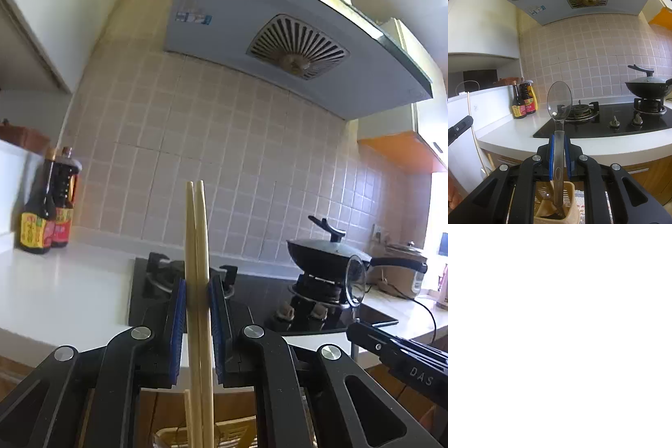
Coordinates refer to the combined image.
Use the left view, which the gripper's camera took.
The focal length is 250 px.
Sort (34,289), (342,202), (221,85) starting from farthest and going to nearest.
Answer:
(342,202) > (221,85) > (34,289)

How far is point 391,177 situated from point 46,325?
1580 millimetres

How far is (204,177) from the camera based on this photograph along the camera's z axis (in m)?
0.87

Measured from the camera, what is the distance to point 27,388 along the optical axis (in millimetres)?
42

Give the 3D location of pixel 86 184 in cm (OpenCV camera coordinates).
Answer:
(-46.2, -13.3, 74.6)

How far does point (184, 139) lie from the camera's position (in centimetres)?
83.6

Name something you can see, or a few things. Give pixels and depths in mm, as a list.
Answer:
- chopsticks [198,263]: 131 mm

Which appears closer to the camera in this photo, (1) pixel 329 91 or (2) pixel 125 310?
(2) pixel 125 310

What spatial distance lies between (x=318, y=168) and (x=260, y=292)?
631 mm

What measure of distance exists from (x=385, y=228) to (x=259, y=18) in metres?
1.21

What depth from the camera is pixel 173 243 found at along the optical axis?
2.829 feet

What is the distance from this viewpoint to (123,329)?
0.32m

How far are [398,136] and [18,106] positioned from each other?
5.041 feet

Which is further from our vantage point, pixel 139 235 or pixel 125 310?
pixel 139 235

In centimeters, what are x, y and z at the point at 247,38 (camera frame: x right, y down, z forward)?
(9.8, -63.7, 68.6)

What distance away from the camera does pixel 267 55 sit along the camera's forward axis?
2.474 feet

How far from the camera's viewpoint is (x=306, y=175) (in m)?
1.00

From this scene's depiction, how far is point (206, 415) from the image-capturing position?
109 millimetres
